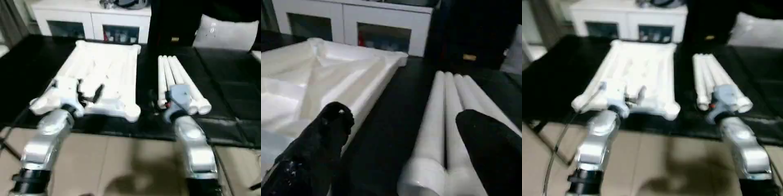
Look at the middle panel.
What's the camera depth reading for the spot at pixel (499,179), in cm? Reply in plain English. Approximately 6.7 centimetres.
Between the spot at pixel (426,91) and the spot at pixel (325,153), which is at greater depth? Reply in plain English. The spot at pixel (426,91) is further.
How far from the camera would you say the spot at pixel (511,173) is, in cm? Reply in plain English. Estimated at 6.2 centimetres.
How far away does the spot at pixel (346,118) sit from the point where this was shot, in cm? Reply in plain English. Depth: 9.1 centimetres.
How far is the spot at pixel (428,87) away from the spot at pixel (426,91), in cm? Reply in plain English. The distance is about 3.0 centimetres.
Estimate the distance between the camera and the spot at pixel (428,87). Report lengths in cm. Reply in plain English. It's about 49.8 centimetres away.
